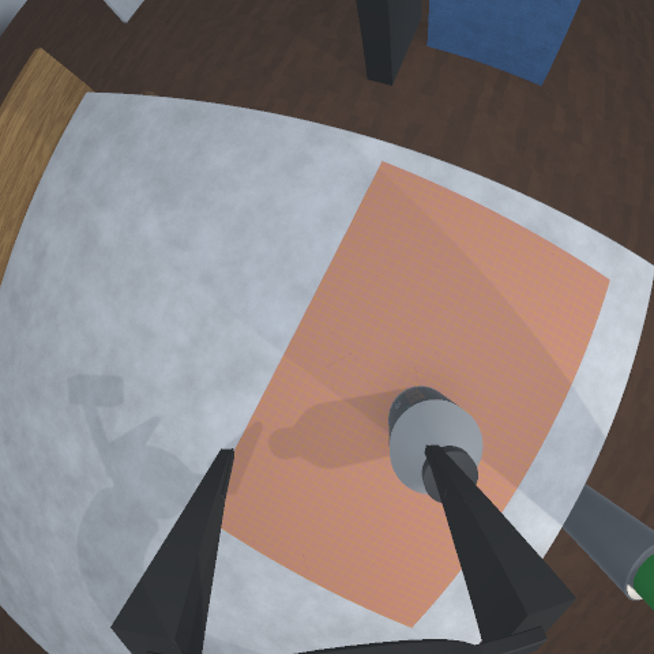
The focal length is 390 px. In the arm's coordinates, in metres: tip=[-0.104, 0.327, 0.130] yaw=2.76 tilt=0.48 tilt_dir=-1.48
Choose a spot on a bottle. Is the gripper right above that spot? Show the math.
Bottle: at (431, 431)
Going straight down, the gripper lands at: (361, 398)
Offset right in the picture ≈ 0.053 m
Offset up in the picture ≈ -0.001 m
Picture right, in the arm's axes = (cos(yaw), sin(yaw)) = (cos(2.76), sin(2.76)) = (-0.928, 0.372)
Picture up, in the arm's axes = (-sin(yaw), cos(yaw)) = (-0.372, -0.928)
Move = offset right × picture right + offset up × picture up = 0.053 × (-0.928, 0.372) + (-0.001) × (-0.372, -0.928) = (-0.049, 0.021) m
Goal = tip + move = (-0.104, 0.327) + (-0.049, 0.021) = (-0.153, 0.348) m
Distance to move = √((-0.049)² + 0.021²) = 0.053 m
Lined up (within 0.02 m)? 0.053 ≥ 0.02, so no
